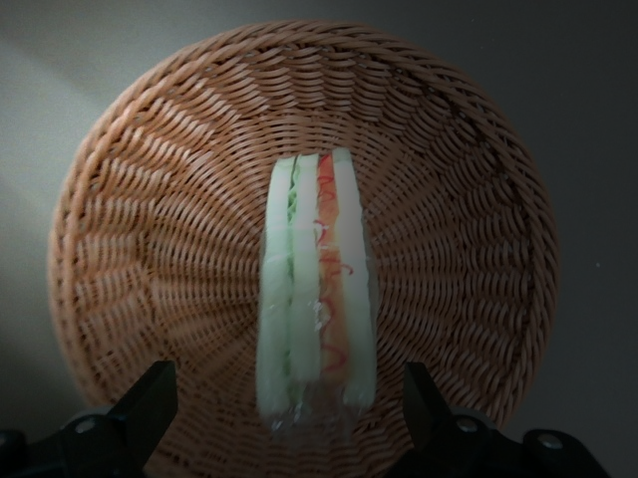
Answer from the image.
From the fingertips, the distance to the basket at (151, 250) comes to six inches.
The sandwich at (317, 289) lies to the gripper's right.
